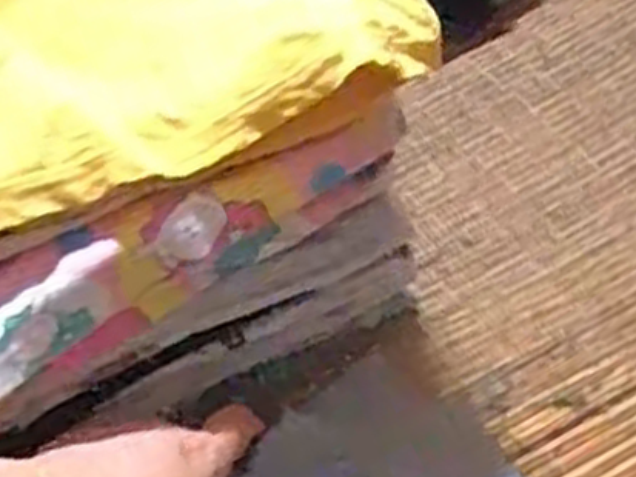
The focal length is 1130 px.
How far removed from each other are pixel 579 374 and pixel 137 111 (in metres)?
0.297

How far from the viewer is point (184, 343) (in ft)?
1.674

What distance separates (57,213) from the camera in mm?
451

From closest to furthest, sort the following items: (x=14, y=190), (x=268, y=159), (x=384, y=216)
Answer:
(x=14, y=190) → (x=268, y=159) → (x=384, y=216)

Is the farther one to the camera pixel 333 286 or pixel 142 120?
pixel 333 286

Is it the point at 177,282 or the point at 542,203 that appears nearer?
the point at 177,282

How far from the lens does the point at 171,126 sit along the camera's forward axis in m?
0.475

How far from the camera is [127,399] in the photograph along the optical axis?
514 millimetres

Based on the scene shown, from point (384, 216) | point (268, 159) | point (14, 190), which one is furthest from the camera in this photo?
point (384, 216)

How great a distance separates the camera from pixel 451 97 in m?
0.751

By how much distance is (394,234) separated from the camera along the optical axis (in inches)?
22.52

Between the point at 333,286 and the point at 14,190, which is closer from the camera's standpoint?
the point at 14,190

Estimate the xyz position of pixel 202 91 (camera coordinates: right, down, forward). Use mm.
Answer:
(-49, -63, 481)

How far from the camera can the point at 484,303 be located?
654 millimetres

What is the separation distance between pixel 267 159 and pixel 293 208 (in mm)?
28

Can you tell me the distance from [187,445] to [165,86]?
0.501ft

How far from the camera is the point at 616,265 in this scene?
0.676 metres

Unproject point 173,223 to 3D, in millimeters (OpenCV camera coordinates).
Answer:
(-61, -6, 473)

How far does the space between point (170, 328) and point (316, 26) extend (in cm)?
14.6

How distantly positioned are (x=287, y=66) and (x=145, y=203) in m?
0.084

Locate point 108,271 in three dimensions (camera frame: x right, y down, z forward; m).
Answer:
(-0.086, 0.014, 0.461)

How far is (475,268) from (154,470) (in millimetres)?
272

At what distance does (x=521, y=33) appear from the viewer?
0.795 metres
